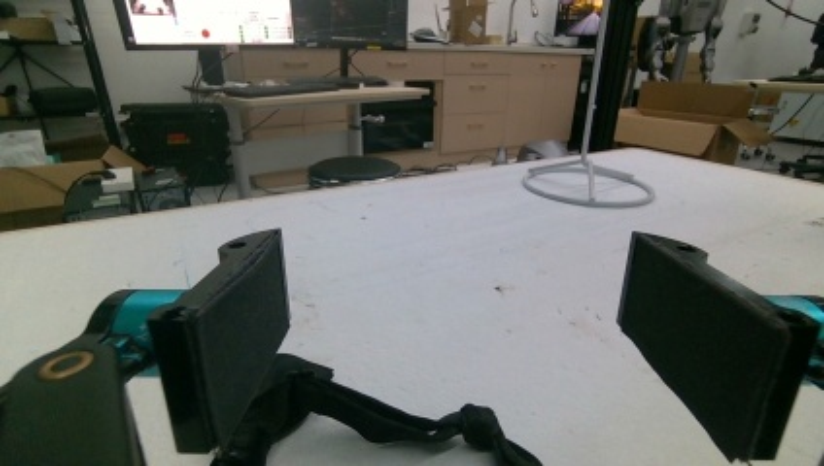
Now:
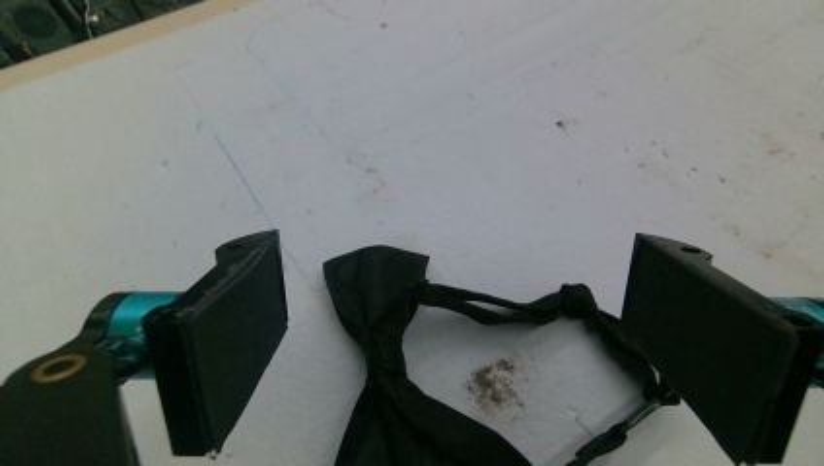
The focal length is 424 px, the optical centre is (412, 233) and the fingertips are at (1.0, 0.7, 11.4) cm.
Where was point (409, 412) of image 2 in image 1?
out of view
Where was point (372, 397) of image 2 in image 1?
out of view
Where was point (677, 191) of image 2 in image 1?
[607, 346]
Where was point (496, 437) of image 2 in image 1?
out of view
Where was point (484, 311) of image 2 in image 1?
[373, 424]
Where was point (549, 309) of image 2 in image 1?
[443, 424]
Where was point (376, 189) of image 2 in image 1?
[308, 319]
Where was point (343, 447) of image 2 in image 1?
out of view
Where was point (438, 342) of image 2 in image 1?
[316, 458]
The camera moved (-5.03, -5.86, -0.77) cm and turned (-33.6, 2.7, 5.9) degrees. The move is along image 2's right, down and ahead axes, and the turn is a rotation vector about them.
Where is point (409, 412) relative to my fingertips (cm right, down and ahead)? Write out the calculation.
Match in image 1: out of view, so can't triangulate
Estimated depth ~ 15.4 cm
Right of the camera = (x - centre x) * depth / focal length = (409 - 412) * 15.4 / 424 = -0.1 cm
Down from the camera = (y - centre y) * depth / focal length = (412 - 233) * 15.4 / 424 = 6.5 cm
From the fingertips = (right, down, depth) - fingertips = (-0.1, 6.5, 15.4) - (1.0, 0.7, 11.4) = (-1.1, 5.8, 4.0) cm
Is that point where the fingertips would close? no
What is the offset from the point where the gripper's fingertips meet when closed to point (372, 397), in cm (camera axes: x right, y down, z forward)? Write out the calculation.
Match in image 1: out of view, so can't triangulate
Estimated depth ~ 15.7 cm
Right of the camera = (x - centre x) * depth / focal length = (372 - 412) * 15.7 / 424 = -1.5 cm
Down from the camera = (y - centre y) * depth / focal length = (397 - 233) * 15.7 / 424 = 6.1 cm
From the fingertips = (right, down, depth) - fingertips = (-1.5, 6.1, 15.7) - (1.0, 0.7, 11.4) = (-2.5, 5.4, 4.3) cm
Is that point where the fingertips would close? no
